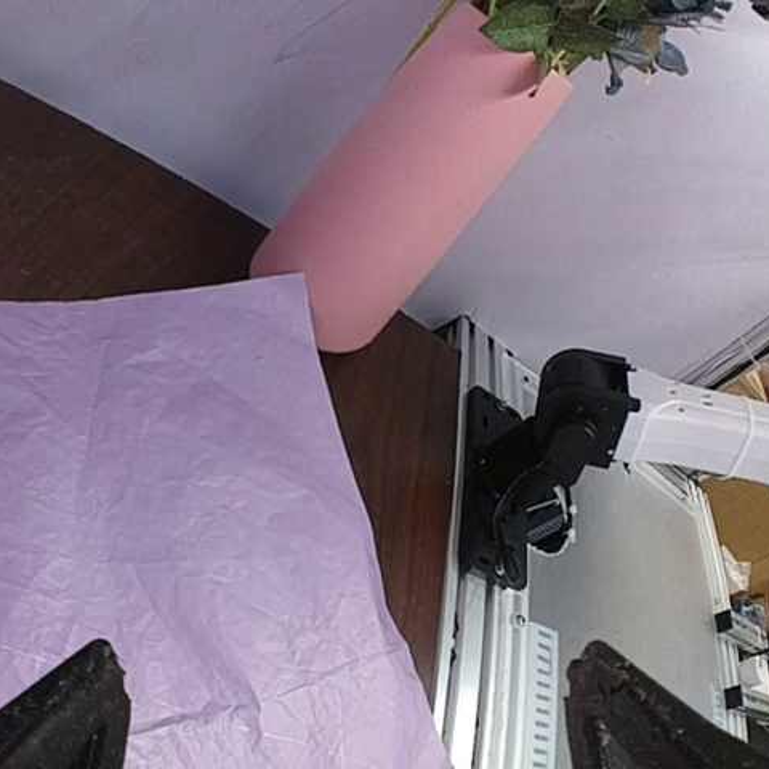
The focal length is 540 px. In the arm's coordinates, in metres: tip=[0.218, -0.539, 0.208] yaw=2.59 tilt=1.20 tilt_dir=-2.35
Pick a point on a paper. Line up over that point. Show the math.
Paper: at (48, 479)
Where the gripper would land: (148, 728)
Gap right in the picture ≈ -0.078 m
Gap up in the picture ≈ 0.115 m
Picture right, in the arm's axes = (cos(yaw), sin(yaw)) = (cos(2.59), sin(2.59)) = (-0.852, 0.524)
Picture up, in the arm's axes = (-sin(yaw), cos(yaw)) = (-0.524, -0.852)
Move = gap right * picture right + gap up * picture up = -0.078 * (-0.852, 0.524) + 0.115 * (-0.524, -0.852) = (0.006, -0.139) m
Goal = tip + move = (0.218, -0.539) + (0.006, -0.139) = (0.224, -0.678) m
Length of the move = sqrt(0.006^2 + (-0.139)^2) = 0.139 m
Already lined up (within 0.02 m)? 0.139 >= 0.02, so no
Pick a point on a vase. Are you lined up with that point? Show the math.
Vase: at (409, 177)
Where the gripper would land: (148, 728)
Gap right in the picture ≈ 0.053 m
Gap up in the picture ≈ 0.286 m
Picture right, in the arm's axes = (cos(yaw), sin(yaw)) = (cos(2.59), sin(2.59)) = (-0.852, 0.524)
Picture up, in the arm's axes = (-sin(yaw), cos(yaw)) = (-0.524, -0.852)
Move = gap right * picture right + gap up * picture up = 0.053 * (-0.852, 0.524) + 0.286 * (-0.524, -0.852) = (-0.195, -0.216) m
Goal = tip + move = (0.218, -0.539) + (-0.195, -0.216) = (0.023, -0.755) m
Length of the move = sqrt((-0.195)^2 + (-0.216)^2) = 0.291 m
Lined up (within 0.02 m)? 0.291 >= 0.02, so no
